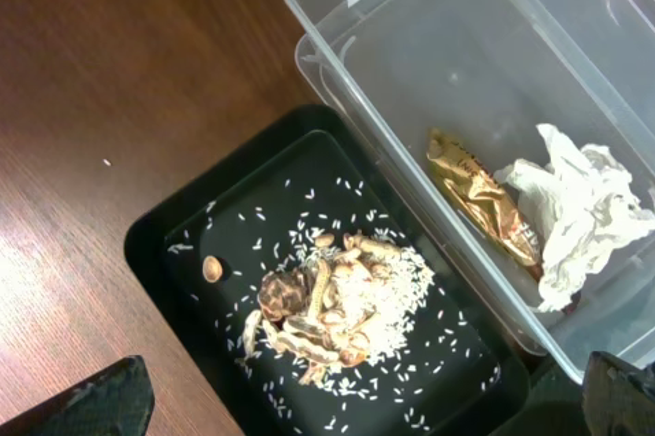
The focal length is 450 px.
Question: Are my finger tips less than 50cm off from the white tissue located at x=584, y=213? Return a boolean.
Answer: true

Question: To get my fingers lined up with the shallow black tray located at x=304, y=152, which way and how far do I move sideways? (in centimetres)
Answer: 5.4cm to the left

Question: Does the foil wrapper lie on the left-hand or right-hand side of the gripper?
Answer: right

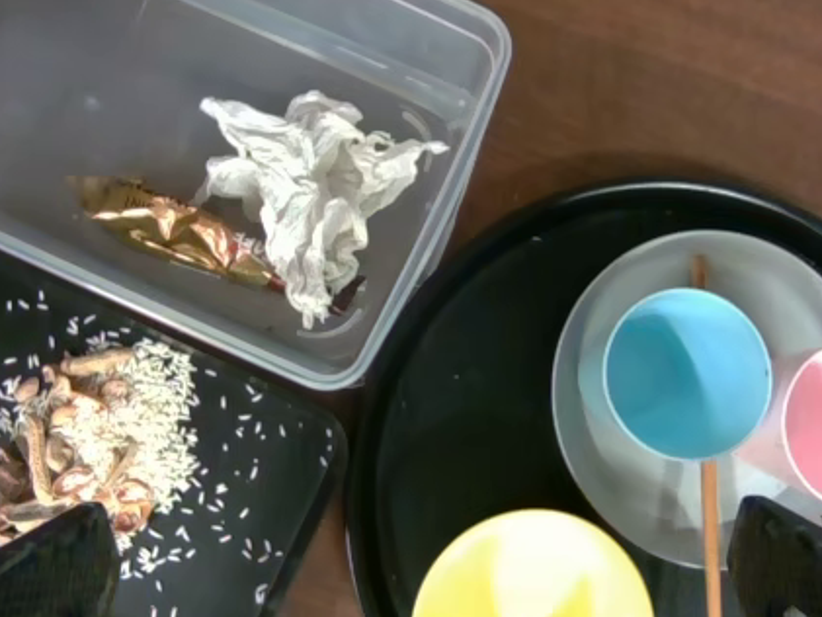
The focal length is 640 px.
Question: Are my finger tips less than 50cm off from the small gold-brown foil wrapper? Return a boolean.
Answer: true

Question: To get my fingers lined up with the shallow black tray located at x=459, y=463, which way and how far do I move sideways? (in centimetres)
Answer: 1.7cm to the right

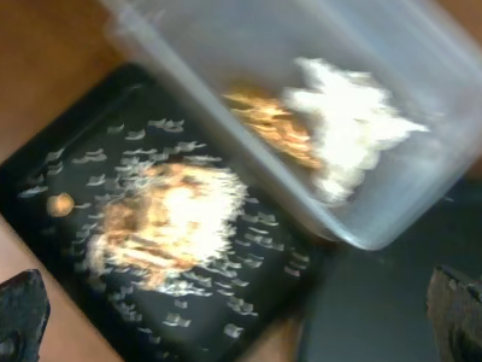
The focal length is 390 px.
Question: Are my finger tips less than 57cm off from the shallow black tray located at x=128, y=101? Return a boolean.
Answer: true

